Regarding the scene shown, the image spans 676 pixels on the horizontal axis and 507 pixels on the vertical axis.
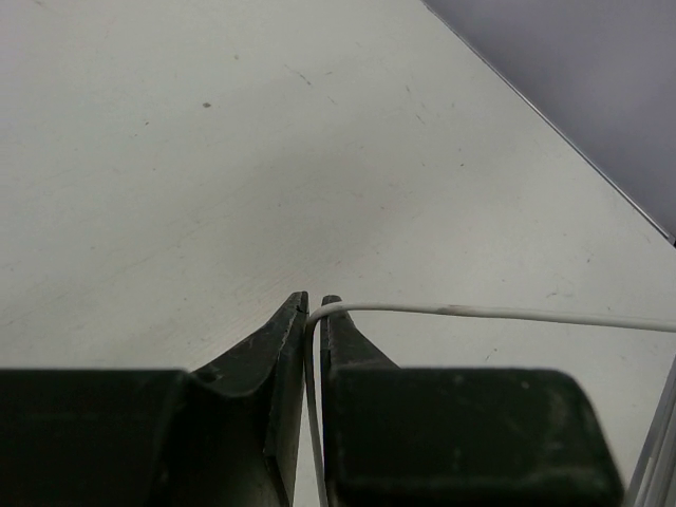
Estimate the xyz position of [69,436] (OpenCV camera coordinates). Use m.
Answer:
(-0.020, 0.014, 0.031)

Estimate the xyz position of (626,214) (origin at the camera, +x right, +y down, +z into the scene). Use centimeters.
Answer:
(37.5, -5.4, 51.8)

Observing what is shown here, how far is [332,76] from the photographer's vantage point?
1.447ft

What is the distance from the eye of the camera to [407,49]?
51.4cm

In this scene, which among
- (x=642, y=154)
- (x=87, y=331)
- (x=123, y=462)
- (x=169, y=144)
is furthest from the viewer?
(x=642, y=154)

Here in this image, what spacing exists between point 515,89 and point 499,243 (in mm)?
279

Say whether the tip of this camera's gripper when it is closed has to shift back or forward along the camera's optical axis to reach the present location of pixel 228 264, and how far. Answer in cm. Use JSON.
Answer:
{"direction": "forward", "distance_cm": 15.8}

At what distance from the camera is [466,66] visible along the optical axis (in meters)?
0.544

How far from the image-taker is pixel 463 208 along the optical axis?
420mm

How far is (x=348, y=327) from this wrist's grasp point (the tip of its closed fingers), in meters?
0.041

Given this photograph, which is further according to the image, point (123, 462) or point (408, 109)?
point (408, 109)

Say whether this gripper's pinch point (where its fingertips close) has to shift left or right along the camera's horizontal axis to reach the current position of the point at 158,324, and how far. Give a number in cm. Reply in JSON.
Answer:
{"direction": "left", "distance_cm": 10.7}

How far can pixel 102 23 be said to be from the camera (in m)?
0.366

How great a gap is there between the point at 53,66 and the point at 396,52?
0.363 m

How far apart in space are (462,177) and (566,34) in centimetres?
29.1

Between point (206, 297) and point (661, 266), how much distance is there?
1.730 feet

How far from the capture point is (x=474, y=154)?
0.466 metres

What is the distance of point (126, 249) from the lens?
11.27 inches

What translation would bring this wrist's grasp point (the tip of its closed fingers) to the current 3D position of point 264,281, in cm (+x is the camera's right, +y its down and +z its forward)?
(-4.4, 0.1, 16.2)

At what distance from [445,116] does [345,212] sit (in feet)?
0.674

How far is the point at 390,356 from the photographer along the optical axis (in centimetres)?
32.0

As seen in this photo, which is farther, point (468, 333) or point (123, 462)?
point (468, 333)

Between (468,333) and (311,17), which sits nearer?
(468,333)

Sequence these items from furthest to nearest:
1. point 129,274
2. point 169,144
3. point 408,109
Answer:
point 408,109 → point 169,144 → point 129,274

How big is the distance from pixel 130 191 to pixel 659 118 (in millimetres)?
623

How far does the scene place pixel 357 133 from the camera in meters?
0.416

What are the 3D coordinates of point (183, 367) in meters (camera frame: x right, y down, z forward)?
(-0.097, 0.073, 0.274)
